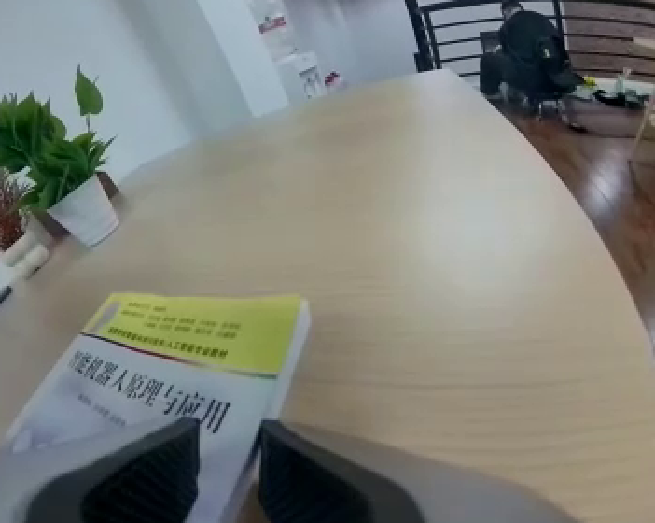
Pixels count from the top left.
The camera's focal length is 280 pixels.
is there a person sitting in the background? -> yes, someone in dark clothes is sitting near the railing.
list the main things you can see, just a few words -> book, table, potted plants, gripper, seated person, railing
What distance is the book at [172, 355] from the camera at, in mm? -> Roughly 135 millimeters.
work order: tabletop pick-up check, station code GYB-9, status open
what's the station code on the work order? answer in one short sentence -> the station code is GYB-9.
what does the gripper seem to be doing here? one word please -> grasping
